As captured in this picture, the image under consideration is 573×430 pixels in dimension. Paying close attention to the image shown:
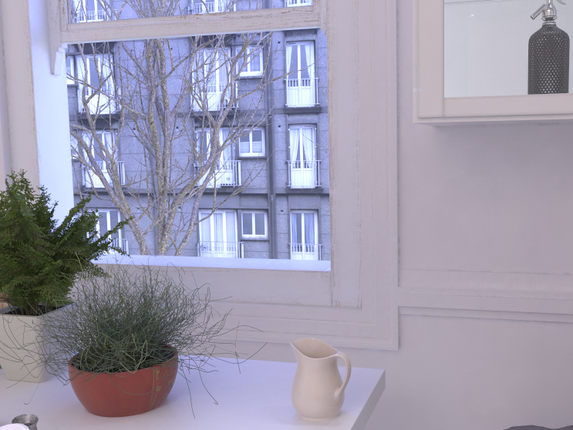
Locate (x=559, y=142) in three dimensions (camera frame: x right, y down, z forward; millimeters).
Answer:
(730, -195, 1792)

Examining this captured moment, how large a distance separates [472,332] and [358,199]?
503 mm

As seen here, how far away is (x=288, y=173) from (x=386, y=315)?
365 centimetres

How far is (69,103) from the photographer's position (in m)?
6.16

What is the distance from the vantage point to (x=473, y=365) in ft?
6.32

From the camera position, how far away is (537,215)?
6.00ft

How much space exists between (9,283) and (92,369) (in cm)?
35

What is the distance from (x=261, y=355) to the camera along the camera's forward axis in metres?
2.14

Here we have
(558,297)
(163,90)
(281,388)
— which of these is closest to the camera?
(281,388)

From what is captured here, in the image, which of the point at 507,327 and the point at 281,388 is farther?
the point at 507,327

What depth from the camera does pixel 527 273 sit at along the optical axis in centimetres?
185

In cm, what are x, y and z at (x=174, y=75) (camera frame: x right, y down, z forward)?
(-93, -117, 581)

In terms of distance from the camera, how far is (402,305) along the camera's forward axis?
6.41ft

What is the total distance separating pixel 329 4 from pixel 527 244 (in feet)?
2.92

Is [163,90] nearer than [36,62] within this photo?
No

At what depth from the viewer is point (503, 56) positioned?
1.45 m

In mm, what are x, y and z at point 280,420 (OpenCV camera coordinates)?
(-12, 429, 1430)

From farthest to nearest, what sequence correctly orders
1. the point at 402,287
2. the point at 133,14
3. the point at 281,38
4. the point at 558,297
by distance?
the point at 281,38 → the point at 133,14 → the point at 402,287 → the point at 558,297

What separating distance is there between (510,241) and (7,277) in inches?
51.2

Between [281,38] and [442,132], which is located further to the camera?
[281,38]

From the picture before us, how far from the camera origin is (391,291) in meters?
1.97

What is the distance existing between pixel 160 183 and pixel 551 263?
274 cm

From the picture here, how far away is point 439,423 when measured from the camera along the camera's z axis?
1.98 metres
